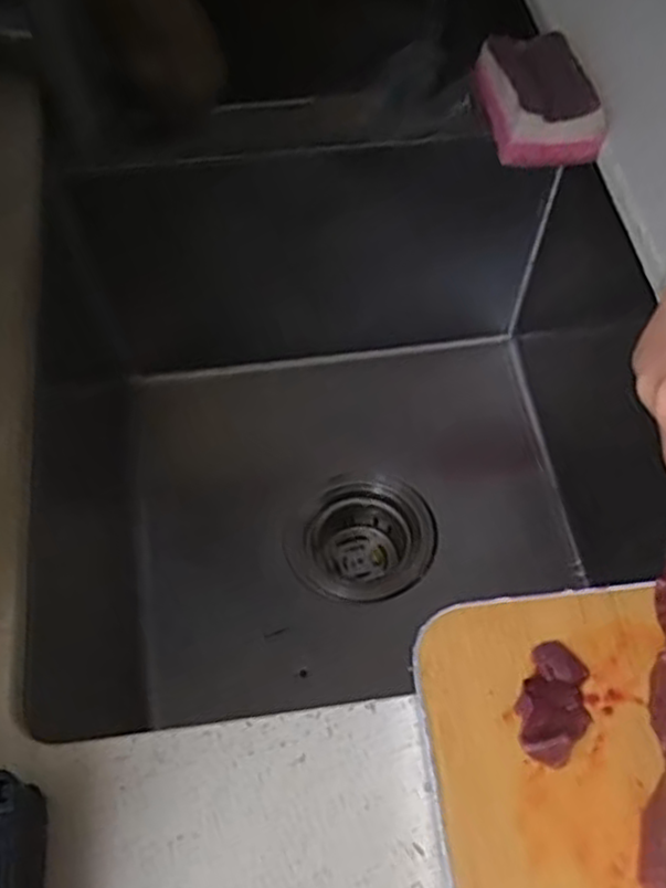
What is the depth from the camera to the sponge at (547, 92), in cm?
53.1
